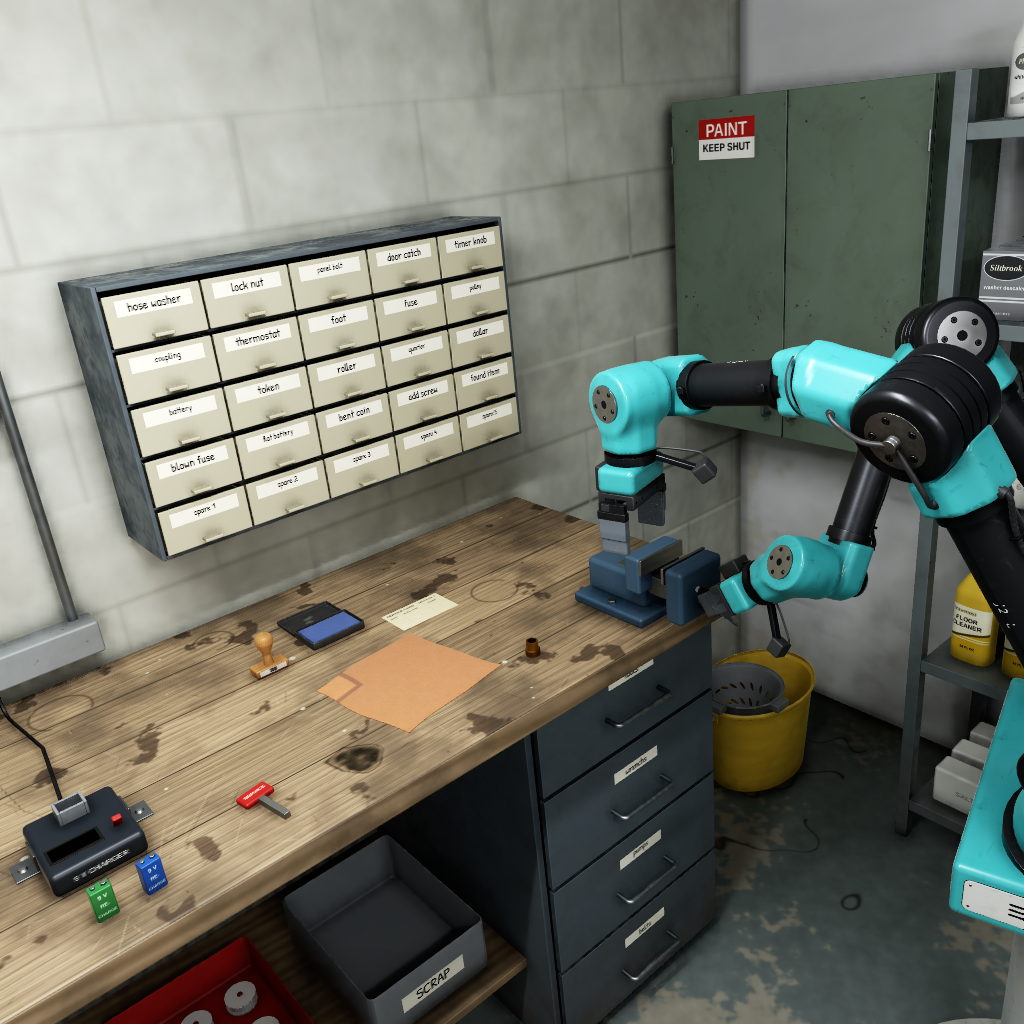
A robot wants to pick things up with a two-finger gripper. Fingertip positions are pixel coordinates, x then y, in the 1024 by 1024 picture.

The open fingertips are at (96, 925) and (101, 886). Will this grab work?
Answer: Yes

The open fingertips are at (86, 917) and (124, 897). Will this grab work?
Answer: Yes

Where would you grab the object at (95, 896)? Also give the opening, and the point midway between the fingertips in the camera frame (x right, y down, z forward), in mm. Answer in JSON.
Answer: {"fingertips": [[83, 906], [125, 902]], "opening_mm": 51, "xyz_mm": [-491, 473, 1110]}

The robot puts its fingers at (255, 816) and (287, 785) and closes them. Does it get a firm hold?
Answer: Yes

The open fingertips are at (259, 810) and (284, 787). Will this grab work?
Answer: Yes

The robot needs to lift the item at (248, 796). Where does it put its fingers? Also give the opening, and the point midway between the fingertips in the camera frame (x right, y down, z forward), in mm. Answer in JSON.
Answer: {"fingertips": [[239, 815], [279, 799]], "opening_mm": 57, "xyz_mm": [-348, 408, 1271]}

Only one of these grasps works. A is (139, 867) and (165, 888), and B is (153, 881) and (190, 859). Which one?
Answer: A

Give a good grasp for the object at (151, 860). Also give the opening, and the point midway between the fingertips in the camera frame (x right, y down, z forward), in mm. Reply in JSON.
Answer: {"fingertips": [[132, 887], [170, 866]], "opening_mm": 49, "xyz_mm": [-447, 453, 1145]}

